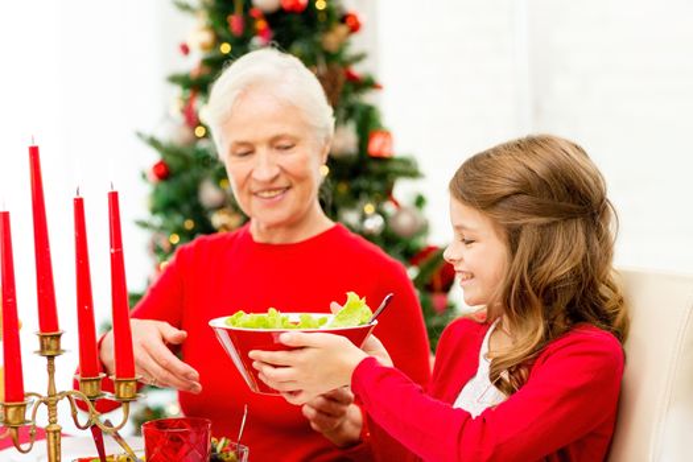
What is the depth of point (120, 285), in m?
2.73
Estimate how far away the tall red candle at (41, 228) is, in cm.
267.9
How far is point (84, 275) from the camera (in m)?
2.72
